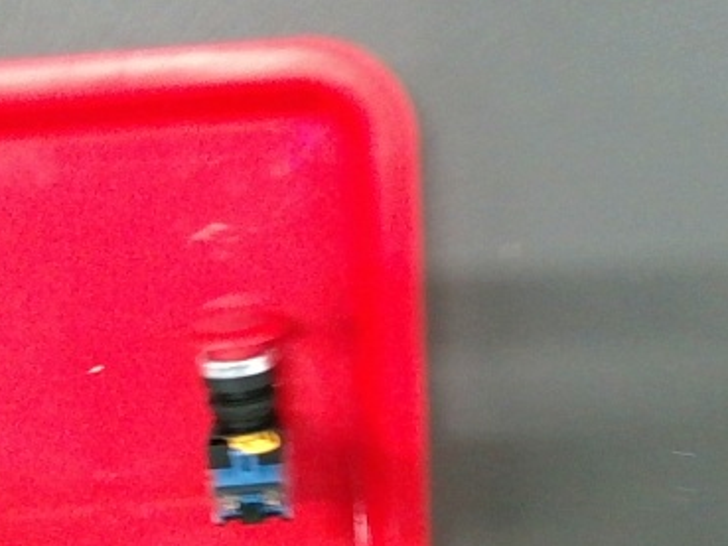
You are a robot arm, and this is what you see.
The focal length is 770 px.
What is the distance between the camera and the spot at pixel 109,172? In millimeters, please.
289 millimeters.
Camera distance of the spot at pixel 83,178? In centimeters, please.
28.9 centimeters.
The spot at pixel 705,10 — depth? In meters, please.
0.295 meters.
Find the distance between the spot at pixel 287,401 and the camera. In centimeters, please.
31.2 centimeters.
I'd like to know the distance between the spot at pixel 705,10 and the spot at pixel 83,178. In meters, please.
0.238 meters.
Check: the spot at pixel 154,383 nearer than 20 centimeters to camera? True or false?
False.
